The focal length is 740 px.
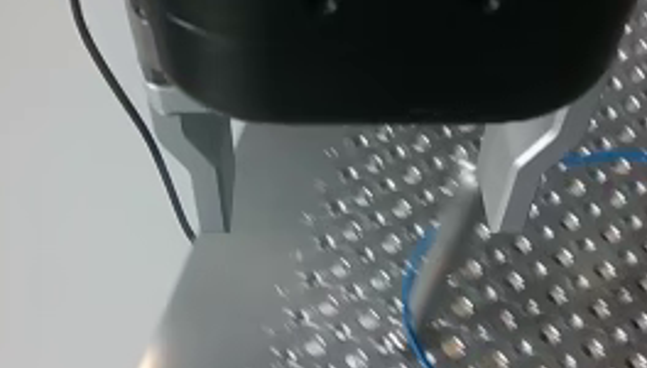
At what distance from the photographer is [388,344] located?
344 mm

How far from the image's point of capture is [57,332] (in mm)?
343

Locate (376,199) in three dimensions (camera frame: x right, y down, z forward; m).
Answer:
(0.027, 0.008, 0.377)

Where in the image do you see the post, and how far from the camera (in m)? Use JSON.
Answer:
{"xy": [447, 246], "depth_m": 0.367}

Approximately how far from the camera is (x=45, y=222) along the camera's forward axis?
368 mm

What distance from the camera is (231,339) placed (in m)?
0.343

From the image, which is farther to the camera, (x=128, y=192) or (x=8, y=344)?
(x=128, y=192)

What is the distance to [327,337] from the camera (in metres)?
0.345

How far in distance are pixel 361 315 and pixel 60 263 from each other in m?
0.148

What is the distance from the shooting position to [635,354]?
1.134 feet

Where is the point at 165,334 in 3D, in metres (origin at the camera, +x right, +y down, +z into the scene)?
(-0.073, 0.070, 0.343)

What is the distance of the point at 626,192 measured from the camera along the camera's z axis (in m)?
0.384

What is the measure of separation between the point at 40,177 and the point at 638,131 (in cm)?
31.4

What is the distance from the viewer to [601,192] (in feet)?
1.258

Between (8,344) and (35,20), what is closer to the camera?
(8,344)

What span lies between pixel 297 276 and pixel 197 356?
0.198ft

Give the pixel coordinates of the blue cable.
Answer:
[425, 359]

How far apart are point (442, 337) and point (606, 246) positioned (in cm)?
9.6

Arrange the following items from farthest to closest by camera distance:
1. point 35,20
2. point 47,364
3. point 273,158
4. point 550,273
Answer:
point 35,20 > point 273,158 > point 550,273 > point 47,364
